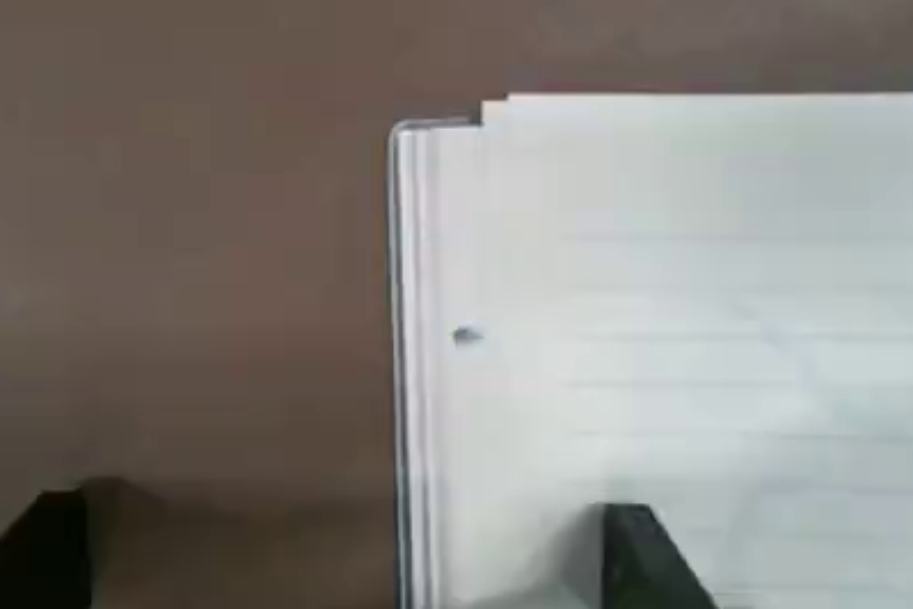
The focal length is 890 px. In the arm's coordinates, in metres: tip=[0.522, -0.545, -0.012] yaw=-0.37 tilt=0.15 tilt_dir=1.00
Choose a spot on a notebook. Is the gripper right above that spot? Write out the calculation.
Notebook: at (760, 351)
Where the gripper would land: (350, 511)
Error right in the image ≈ 0.066 m
Error up in the image ≈ 0.030 m
Image right, in the arm's axes = (cos(yaw), sin(yaw)) = (cos(-0.37), sin(-0.37)) = (0.932, -0.362)
Image up, in the arm's axes = (-sin(yaw), cos(yaw)) = (0.362, 0.932)
Move = error right × image right + error up × image up = 0.066 × (0.932, -0.362) + 0.030 × (0.362, 0.932) = (0.072, 0.004) m
Goal = tip + move = (0.522, -0.545) + (0.072, 0.004) = (0.594, -0.541) m
Distance to move = √(0.072² + 0.004²) = 0.072 m
Lined up (within 0.02 m)? 0.072 ≥ 0.02, so no
